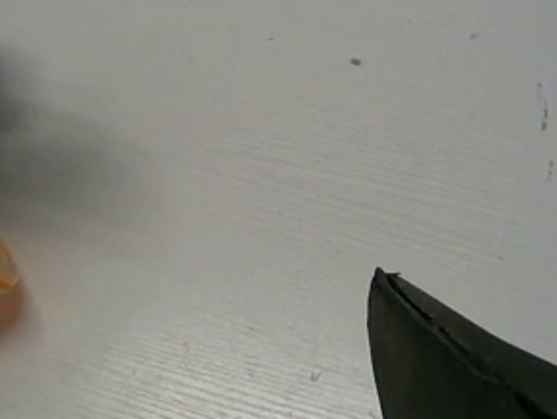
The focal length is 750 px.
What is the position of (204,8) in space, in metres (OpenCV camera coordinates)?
(-0.049, -0.132, 0.493)

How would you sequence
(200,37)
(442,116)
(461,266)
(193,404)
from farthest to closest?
(200,37)
(442,116)
(461,266)
(193,404)

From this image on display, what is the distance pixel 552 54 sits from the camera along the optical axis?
0.464 m

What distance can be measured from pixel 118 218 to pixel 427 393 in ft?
1.053

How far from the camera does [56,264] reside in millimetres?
402

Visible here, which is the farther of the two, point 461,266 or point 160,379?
point 461,266

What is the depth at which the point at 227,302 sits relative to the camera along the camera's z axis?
0.389 meters

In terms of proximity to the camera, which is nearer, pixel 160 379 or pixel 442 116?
pixel 160 379

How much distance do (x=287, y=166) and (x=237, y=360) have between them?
4.59 inches

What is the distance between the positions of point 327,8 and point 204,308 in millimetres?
218

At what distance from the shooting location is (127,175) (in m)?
0.430

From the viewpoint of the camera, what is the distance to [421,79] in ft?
1.500

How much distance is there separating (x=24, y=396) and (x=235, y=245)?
0.439 ft

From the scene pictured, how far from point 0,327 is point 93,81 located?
167 millimetres

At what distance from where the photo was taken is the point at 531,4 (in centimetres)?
48.4

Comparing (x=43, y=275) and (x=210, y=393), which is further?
(x=43, y=275)

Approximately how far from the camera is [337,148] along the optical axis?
1.425 ft

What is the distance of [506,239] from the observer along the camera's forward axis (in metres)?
0.403

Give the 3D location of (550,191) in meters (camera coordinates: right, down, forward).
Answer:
(0.143, -0.010, 0.417)

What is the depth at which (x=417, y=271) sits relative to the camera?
39.5 centimetres

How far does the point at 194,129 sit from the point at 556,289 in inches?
8.39

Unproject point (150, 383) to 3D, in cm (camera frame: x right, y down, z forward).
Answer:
(-6.3, 8.6, 36.8)

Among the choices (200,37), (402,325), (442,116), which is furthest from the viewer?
(200,37)
